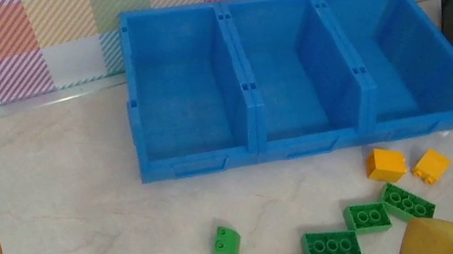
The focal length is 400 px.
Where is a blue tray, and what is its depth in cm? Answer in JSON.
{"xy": [275, 78], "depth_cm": 66.6}
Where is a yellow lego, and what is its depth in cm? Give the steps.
Location: (432, 165)
Opposite edges: (423, 179), (440, 154)
Apparent size = sqrt((440 - 423)^2 + (179 - 154)^2) = 30 px
True size: about 4.1 cm
Distance = focal length * true size / apparent size = 400 * 4.1 / 30 = 54.7 cm
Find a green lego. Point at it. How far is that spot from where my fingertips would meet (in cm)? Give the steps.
Where the fingertips would meet: at (199, 241), depth: about 9.3 cm
Green lego: at (402, 203), depth: about 50.9 cm
Forward = object depth - fingertip depth = 50.9 - 9.3 = 41.6 cm
Right of the fingertips: about 26.3 cm
Down from the fingertips: about 11.0 cm
Straight-line distance = sqrt(forward^2 + right^2 + down^2) = sqrt(41.6^2 + 26.3^2 + 11.0^2) = 50.4 cm
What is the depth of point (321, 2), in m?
0.620
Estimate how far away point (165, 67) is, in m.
0.674
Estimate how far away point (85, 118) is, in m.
0.614
